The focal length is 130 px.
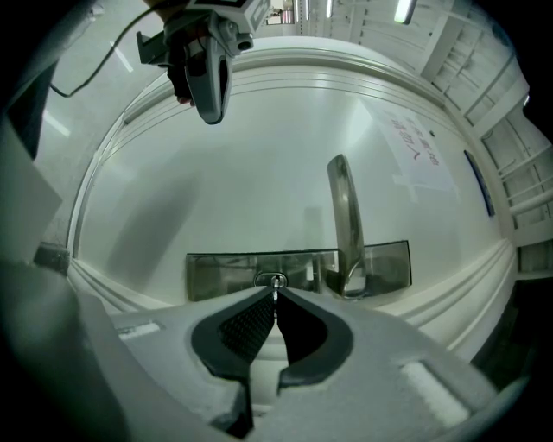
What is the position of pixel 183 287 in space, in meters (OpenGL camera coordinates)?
(-0.136, -0.098, -0.151)

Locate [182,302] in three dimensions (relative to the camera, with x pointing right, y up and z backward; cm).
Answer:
(-13.7, -11.9, -14.4)

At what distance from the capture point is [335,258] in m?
0.146

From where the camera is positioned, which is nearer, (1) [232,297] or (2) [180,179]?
(1) [232,297]

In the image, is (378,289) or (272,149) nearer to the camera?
(378,289)

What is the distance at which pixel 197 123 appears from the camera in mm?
254

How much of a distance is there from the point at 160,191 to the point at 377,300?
40.3 centimetres

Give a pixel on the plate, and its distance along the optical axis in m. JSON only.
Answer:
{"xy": [215, 274], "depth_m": 0.149}

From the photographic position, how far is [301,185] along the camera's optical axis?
0.182 m

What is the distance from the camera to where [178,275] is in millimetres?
157

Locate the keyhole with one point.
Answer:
[276,280]

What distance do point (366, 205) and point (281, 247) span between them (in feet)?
0.448

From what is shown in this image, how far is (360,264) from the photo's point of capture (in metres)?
0.087

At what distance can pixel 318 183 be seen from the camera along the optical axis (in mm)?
181

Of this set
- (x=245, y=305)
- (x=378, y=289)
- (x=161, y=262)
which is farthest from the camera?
(x=161, y=262)

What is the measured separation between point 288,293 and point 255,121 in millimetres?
303

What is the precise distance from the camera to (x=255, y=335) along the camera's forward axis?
0.239 feet

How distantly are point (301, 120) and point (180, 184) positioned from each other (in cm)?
26.5

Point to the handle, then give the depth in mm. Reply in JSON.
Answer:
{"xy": [345, 216], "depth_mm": 100}

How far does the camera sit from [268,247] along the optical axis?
0.162 meters
